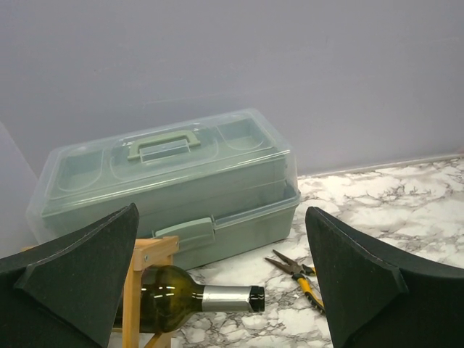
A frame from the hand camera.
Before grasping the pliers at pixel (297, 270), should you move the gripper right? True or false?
true
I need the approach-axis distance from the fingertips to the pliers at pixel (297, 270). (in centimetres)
Looking down the gripper's axis, the fingertips are behind the pliers at pixel (297, 270) by 11.7 cm.
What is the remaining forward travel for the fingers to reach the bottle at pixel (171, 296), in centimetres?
Only counting the approach direction, the bottle at pixel (171, 296) is forward of the fingertip plane by 1.7 cm.
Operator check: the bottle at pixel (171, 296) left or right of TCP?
The lateral correction needed for the bottle at pixel (171, 296) is to the left.
